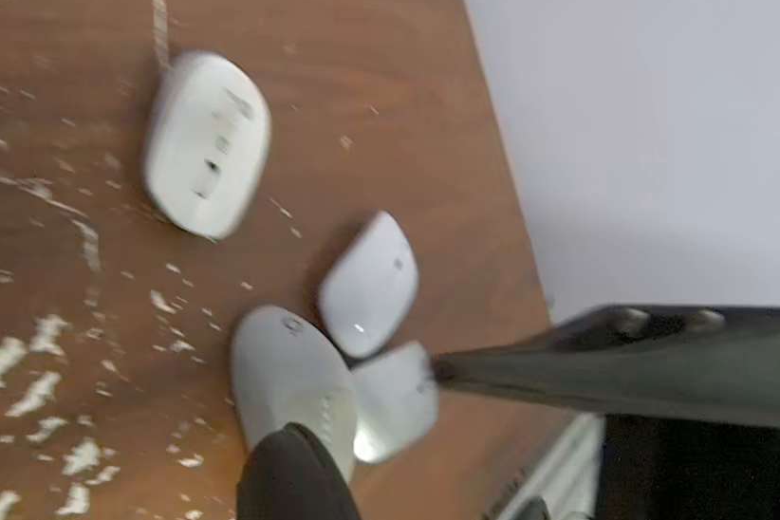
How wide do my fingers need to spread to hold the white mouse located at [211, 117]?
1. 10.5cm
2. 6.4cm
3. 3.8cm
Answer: 2
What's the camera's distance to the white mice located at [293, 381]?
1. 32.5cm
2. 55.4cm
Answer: 1
